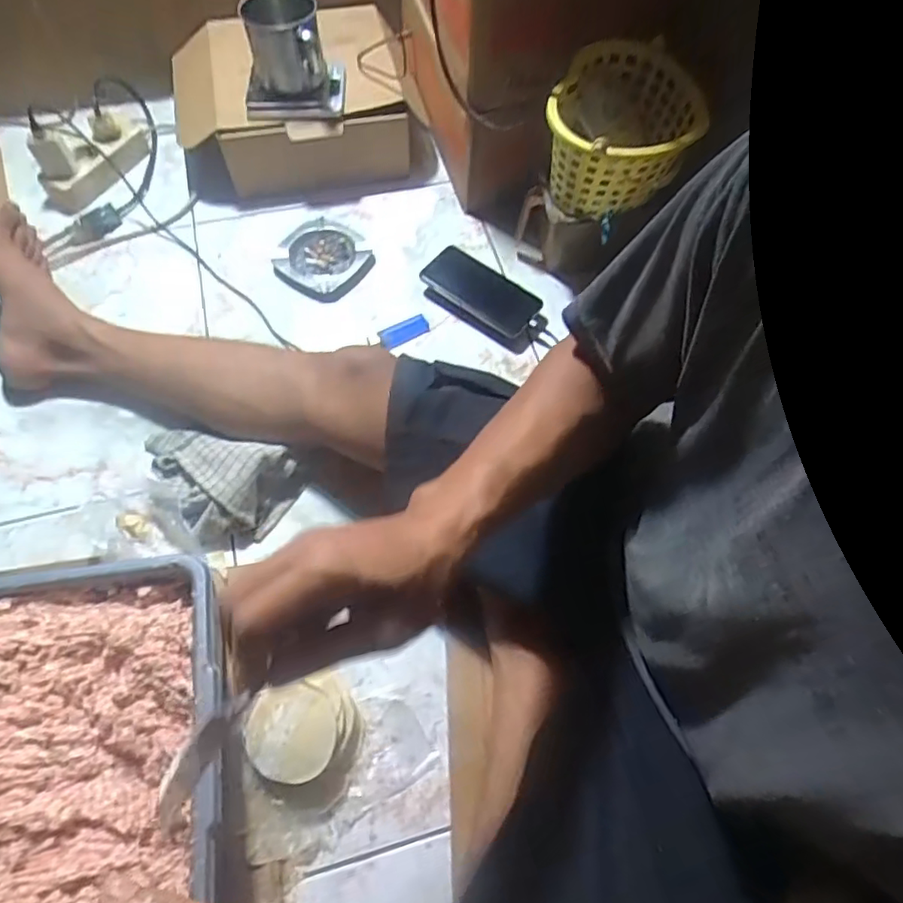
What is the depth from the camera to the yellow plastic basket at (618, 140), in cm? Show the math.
Edges: (611, 39), (611, 216)
True size across the line of sight: about 20.9 cm
Size in the image = 216 - 39 = 177 px
Focal length: about 600 px
Depth = focal length * true size / size in the image = 600 * 20.9 / 177 = 70.8 cm
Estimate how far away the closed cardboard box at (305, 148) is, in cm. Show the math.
Edges: (178, 141), (430, 141)
True size across the line of sight: about 37.2 cm
Size in the image = 430 - 178 = 252 px
Depth = focal length * true size / size in the image = 600 * 37.2 / 252 = 88.6 cm
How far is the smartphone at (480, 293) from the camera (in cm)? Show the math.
Edges: (431, 260), (531, 323)
True size across the line of sight: about 15.5 cm
Size in the image = sqrt((531 - 431)^2 + (323 - 260)^2) = 118 px
Depth = focal length * true size / size in the image = 600 * 15.5 / 118 = 78.8 cm
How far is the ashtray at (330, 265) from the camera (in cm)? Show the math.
Edges: (351, 230), (298, 291)
True size across the line of sight: about 11.2 cm
Size in the image = sqrt((351 - 298)^2 + (291 - 230)^2) = 81 px
Depth = focal length * true size / size in the image = 600 * 11.2 / 81 = 83.0 cm
